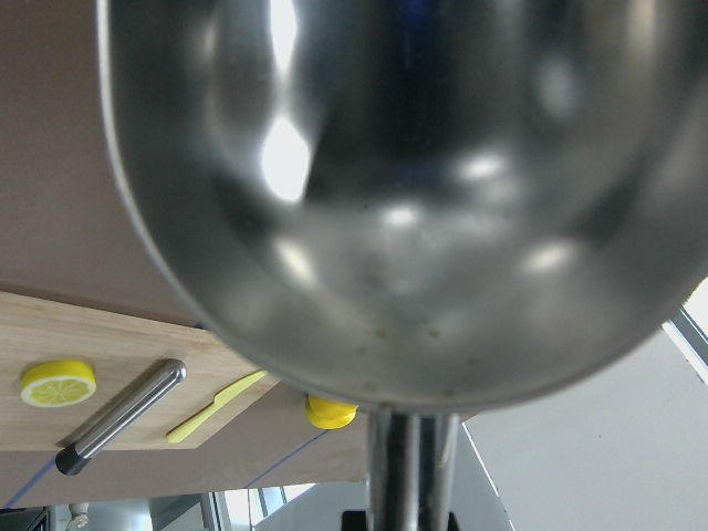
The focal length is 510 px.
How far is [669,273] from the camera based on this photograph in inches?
5.76

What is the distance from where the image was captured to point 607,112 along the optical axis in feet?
0.556

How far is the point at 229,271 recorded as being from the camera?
0.108 m

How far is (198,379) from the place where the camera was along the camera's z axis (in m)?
0.561

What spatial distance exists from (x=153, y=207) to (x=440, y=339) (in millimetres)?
88

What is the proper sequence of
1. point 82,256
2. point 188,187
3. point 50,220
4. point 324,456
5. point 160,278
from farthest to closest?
point 324,456
point 160,278
point 82,256
point 50,220
point 188,187

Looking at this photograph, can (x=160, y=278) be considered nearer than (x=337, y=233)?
No

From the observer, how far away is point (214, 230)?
0.356 feet

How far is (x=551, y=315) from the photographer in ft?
0.515

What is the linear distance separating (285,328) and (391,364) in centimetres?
3.1

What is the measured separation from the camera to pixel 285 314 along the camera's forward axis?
0.438ft

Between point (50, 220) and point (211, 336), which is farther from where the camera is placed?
point (211, 336)

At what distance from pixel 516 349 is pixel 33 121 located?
295 mm

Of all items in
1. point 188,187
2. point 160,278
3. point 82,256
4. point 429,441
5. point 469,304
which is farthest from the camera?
point 160,278

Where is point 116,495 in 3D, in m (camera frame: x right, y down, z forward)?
(-0.373, 0.362, 0.798)

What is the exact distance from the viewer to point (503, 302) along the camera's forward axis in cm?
16.1

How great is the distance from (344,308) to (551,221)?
7.3 centimetres

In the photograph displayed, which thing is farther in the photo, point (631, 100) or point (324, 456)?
point (324, 456)

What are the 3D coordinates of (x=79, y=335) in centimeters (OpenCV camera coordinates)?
(-23.4, 6.1, 43.3)

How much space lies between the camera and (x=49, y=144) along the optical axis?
0.310 metres

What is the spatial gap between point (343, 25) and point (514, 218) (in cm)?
9.1

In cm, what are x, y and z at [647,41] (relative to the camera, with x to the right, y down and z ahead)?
(9.5, -7.2, 16.5)

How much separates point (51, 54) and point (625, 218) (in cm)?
28.7
